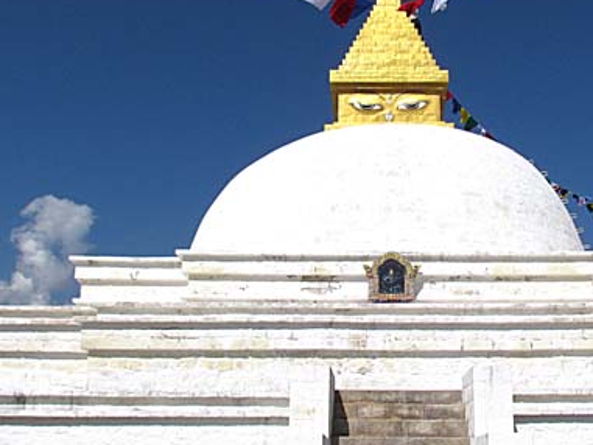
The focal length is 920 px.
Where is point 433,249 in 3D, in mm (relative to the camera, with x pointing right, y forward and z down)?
(2289, 15192, 454)

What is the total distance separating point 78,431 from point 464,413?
4038 millimetres

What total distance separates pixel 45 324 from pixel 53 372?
88cm

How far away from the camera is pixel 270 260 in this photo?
15.0 metres

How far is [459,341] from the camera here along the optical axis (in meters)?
12.5

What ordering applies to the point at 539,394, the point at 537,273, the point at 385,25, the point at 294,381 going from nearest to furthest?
the point at 294,381
the point at 539,394
the point at 537,273
the point at 385,25

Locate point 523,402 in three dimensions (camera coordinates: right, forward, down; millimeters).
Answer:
(2488, 9836, 1971)

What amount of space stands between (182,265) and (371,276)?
3305 millimetres

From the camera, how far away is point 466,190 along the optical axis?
1598 cm

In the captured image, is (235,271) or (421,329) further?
(235,271)

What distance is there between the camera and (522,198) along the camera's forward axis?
16322 mm

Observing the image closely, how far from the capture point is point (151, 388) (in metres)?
12.2

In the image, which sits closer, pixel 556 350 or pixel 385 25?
pixel 556 350

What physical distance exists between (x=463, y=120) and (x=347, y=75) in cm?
313

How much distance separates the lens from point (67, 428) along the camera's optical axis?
9895 mm

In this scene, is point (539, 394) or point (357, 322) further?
point (357, 322)

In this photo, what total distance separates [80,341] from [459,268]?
5875mm

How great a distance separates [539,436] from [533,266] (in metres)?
5.40

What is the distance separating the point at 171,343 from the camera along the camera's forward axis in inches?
496

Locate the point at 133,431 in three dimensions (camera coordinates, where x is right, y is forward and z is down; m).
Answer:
(-1.69, 9.82, 2.19)

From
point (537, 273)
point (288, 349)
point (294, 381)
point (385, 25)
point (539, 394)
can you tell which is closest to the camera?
point (294, 381)

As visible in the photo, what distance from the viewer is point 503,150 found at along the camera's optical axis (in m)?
17.8

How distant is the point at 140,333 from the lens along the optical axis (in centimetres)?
1281
